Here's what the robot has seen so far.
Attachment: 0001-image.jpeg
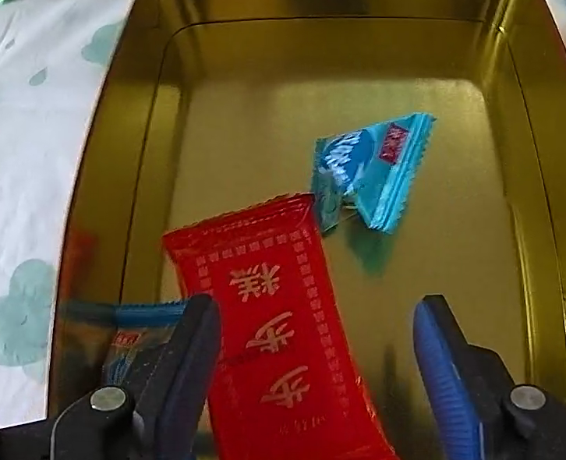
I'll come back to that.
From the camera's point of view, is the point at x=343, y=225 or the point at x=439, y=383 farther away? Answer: The point at x=343, y=225 is deeper.
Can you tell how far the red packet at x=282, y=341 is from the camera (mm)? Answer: Roughly 162 mm.
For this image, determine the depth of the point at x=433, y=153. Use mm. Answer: Depth: 196 mm.
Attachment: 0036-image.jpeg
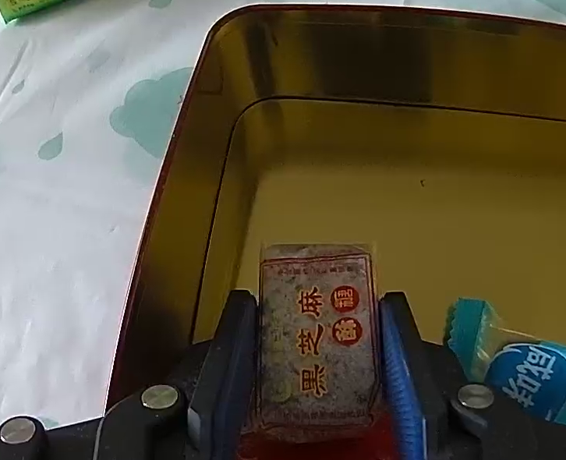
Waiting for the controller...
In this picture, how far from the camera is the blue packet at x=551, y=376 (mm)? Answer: 98 mm.
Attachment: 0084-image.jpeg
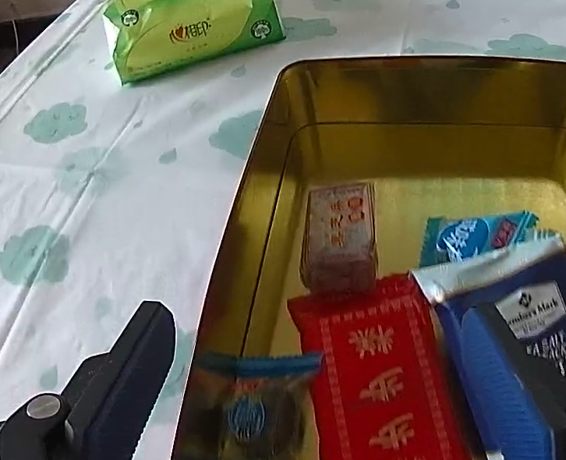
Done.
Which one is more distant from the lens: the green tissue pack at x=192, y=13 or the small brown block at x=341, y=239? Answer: The green tissue pack is deeper.
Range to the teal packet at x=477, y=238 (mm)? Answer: 180 mm or so.
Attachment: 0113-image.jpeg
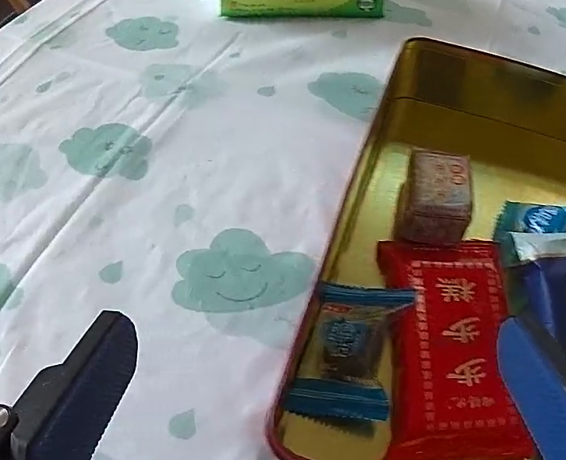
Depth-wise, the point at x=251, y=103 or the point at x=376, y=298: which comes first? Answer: That's the point at x=376, y=298.
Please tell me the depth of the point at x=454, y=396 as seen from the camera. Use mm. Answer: Maybe 175 mm.
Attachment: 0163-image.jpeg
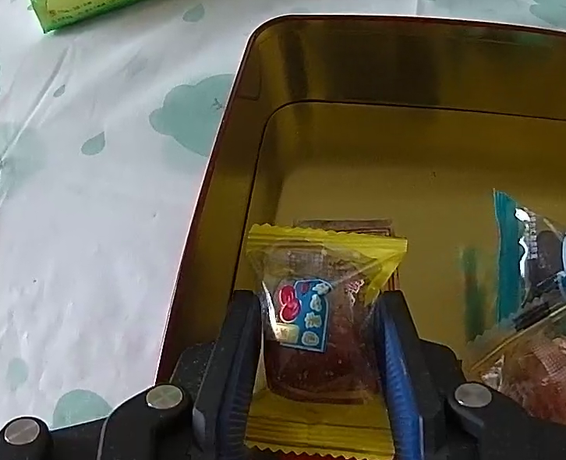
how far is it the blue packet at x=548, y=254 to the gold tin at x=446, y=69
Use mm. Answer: Looks like 76 mm.
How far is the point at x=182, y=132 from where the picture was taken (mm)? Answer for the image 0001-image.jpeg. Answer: 211 mm from the camera.
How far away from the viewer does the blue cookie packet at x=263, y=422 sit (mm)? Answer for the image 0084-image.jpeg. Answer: It's 166 mm away.
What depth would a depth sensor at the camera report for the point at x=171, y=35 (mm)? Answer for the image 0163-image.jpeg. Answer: 226 mm.
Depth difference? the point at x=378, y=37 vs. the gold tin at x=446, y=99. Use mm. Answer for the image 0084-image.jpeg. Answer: The point at x=378, y=37 is farther by 83 mm.
